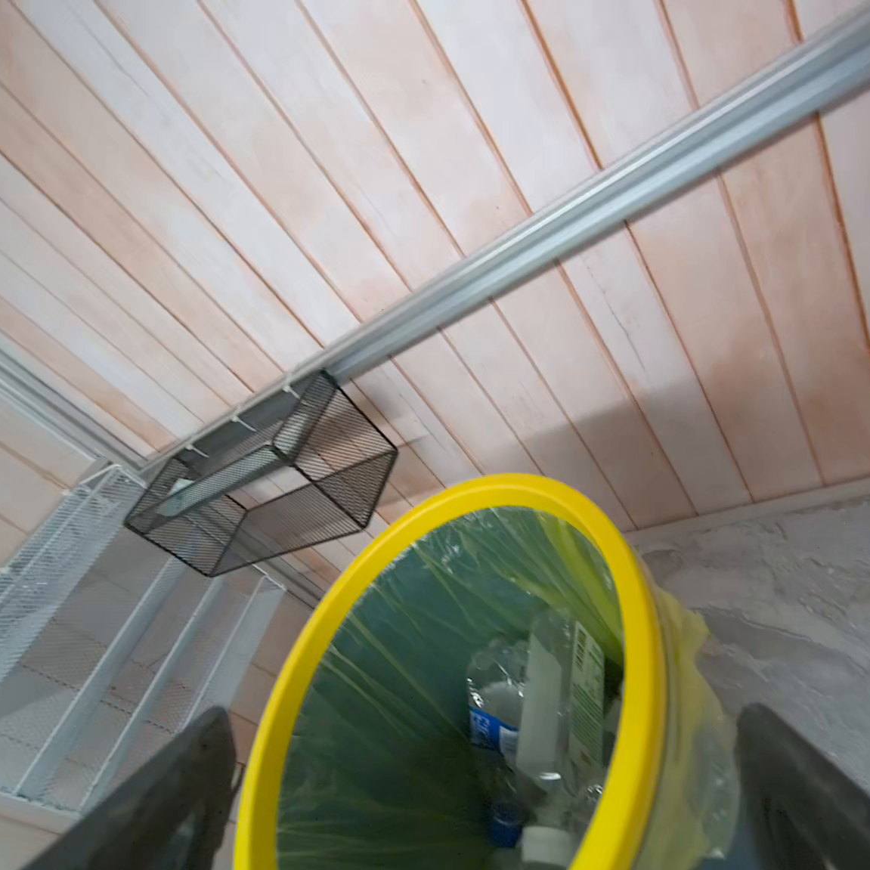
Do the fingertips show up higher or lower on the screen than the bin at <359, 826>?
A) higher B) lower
A) higher
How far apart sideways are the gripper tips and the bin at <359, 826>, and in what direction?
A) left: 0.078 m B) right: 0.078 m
A) left: 0.078 m
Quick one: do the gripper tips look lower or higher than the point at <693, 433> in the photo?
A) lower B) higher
A) lower
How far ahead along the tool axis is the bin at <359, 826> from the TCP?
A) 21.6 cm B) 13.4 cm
B) 13.4 cm
